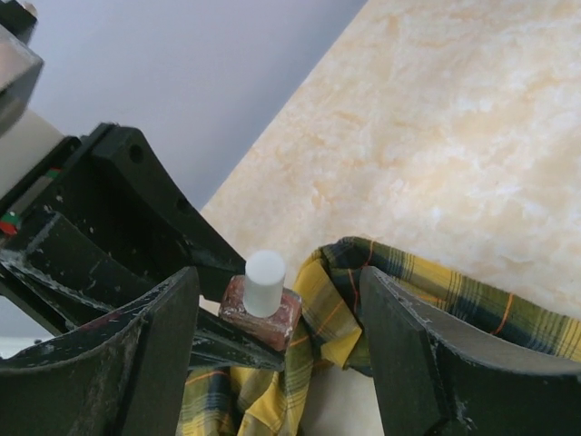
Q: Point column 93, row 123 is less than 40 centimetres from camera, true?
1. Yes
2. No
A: 2. No
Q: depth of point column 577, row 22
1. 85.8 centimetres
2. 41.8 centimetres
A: 2. 41.8 centimetres
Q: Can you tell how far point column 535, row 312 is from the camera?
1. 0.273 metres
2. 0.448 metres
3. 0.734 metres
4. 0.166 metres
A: 1. 0.273 metres
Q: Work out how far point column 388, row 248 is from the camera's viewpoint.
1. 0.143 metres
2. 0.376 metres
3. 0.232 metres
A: 2. 0.376 metres
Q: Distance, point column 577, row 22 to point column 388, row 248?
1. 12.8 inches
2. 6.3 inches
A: 1. 12.8 inches
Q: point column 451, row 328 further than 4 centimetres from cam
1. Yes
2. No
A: 1. Yes
